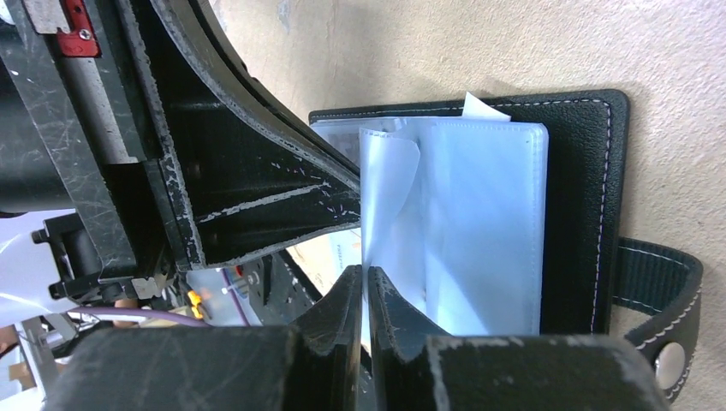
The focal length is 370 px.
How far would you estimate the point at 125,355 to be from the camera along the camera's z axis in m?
0.03

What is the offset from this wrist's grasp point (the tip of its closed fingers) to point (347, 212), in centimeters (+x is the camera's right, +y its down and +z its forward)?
(-0.8, -2.5, 1.1)

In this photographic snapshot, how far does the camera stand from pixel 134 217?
0.378 feet

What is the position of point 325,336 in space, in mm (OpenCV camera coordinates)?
(-9, 26, 75)

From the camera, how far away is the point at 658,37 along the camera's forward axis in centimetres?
8.7

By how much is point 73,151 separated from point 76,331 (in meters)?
1.21

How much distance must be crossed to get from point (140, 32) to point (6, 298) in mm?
308

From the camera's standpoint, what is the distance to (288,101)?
0.24 m

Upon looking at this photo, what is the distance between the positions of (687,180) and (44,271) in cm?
39.5

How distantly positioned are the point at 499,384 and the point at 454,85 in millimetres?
123

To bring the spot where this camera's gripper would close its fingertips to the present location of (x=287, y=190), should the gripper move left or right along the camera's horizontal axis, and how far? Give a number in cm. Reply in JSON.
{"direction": "left", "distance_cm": 3.0}

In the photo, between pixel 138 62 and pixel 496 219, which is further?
pixel 496 219

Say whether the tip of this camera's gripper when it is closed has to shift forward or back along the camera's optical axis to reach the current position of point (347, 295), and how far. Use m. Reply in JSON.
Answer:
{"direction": "back", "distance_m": 0.045}

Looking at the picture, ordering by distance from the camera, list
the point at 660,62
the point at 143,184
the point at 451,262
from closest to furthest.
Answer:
the point at 660,62 < the point at 143,184 < the point at 451,262

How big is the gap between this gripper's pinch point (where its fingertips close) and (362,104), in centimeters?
8.4

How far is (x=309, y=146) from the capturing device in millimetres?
136

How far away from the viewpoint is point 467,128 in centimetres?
12.2

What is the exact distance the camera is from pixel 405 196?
0.15 meters

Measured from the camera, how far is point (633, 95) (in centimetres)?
9.4

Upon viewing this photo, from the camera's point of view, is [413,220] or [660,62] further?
[413,220]

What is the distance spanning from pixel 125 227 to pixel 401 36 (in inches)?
4.76

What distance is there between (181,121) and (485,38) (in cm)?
10.1

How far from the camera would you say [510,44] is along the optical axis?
11.5 centimetres

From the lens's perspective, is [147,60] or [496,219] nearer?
[147,60]

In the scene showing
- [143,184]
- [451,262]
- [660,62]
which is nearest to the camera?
[660,62]

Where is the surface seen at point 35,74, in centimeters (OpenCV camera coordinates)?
(-7.7, -3.1, 8.4)

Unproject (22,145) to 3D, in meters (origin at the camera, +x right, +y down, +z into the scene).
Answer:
(-0.095, -0.018, 0.101)
